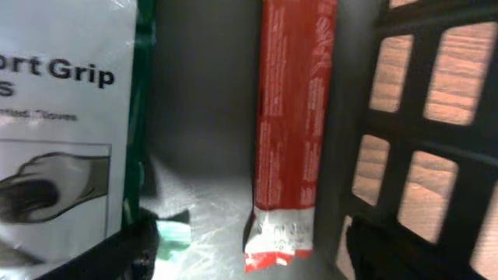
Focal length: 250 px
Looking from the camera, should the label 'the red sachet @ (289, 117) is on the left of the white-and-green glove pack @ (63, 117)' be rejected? Yes
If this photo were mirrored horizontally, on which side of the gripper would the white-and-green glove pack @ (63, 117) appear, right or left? Right
